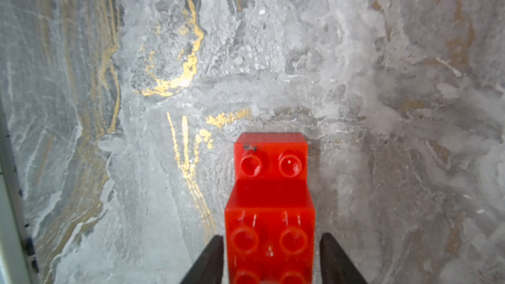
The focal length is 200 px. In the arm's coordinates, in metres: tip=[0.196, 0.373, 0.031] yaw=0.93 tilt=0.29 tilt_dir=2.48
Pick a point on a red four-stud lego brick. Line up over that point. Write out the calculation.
Red four-stud lego brick: pixel (270, 214)
Spot straight below the gripper: (275, 246)
Error right in the image ≈ -0.003 m
Error up in the image ≈ 0.025 m
Image right, in the arm's axes = (cos(yaw), sin(yaw)) = (cos(0.93), sin(0.93)) = (0.598, 0.802)
Image up, in the arm's axes = (-sin(yaw), cos(yaw)) = (-0.802, 0.598)
Move = error right * image right + error up * image up = -0.003 * (0.598, 0.802) + 0.025 * (-0.802, 0.598) = (-0.022, 0.013) m
New position = tip + move = (0.196, 0.373) + (-0.022, 0.013) = (0.174, 0.386) m
Distance to move = sqrt((-0.022)^2 + 0.013^2) = 0.026 m
Lined up to begin with (within 0.02 m)? 0.026 >= 0.02, so no
